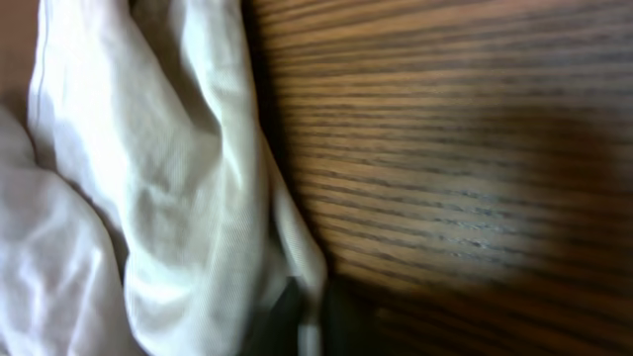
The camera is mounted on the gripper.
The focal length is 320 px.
end effector to the cloth at (143,127) axial - 4.6 cm.
the cloth at (143,127) vertical alignment error from the tool axis, hand camera - Up 3.8 cm.
lateral correction for the cloth at (143,127) - Left 6.5 cm.
